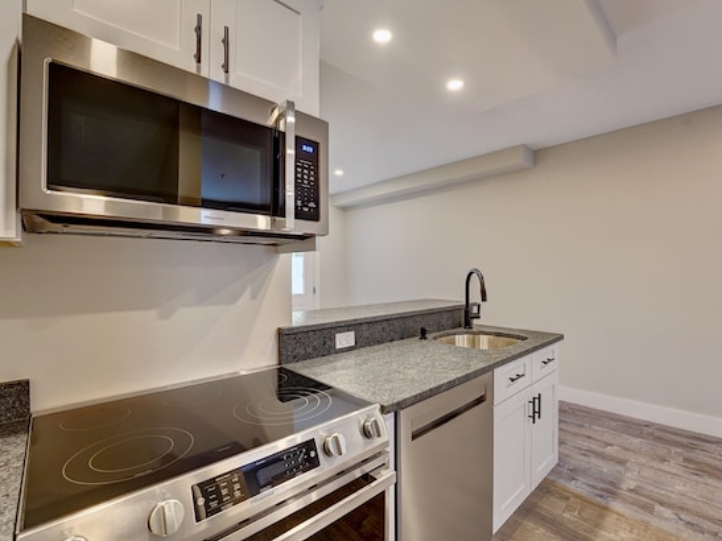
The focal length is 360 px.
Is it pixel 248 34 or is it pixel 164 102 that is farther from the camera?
pixel 248 34

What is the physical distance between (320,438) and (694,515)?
2.24 metres

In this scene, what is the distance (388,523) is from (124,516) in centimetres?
73

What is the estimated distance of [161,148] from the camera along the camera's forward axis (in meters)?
1.03

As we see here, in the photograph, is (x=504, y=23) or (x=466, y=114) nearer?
(x=504, y=23)

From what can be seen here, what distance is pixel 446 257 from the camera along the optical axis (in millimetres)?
4586

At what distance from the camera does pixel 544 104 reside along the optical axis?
2.73m

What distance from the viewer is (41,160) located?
33.9 inches

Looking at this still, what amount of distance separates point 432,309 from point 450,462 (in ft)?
3.56

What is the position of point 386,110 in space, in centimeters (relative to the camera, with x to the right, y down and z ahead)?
(21, -130, 293)

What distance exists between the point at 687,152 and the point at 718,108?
13.7 inches

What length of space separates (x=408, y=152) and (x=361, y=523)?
3570 millimetres

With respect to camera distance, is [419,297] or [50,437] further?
[419,297]

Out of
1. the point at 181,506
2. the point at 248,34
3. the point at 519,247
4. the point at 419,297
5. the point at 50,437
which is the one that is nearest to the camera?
the point at 181,506

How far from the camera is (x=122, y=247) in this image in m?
1.29

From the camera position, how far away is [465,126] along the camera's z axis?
317 cm

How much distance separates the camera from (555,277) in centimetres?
357

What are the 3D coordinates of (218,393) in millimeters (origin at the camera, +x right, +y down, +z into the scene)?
(-484, 424, 1288)

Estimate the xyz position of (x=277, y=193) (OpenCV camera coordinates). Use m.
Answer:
(-0.27, -0.26, 1.24)

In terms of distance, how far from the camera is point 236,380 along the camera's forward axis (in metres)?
1.42

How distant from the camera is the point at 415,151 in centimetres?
388

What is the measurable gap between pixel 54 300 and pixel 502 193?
3.89m

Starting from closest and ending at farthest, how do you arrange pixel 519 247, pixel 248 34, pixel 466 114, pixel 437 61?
pixel 248 34 < pixel 437 61 < pixel 466 114 < pixel 519 247
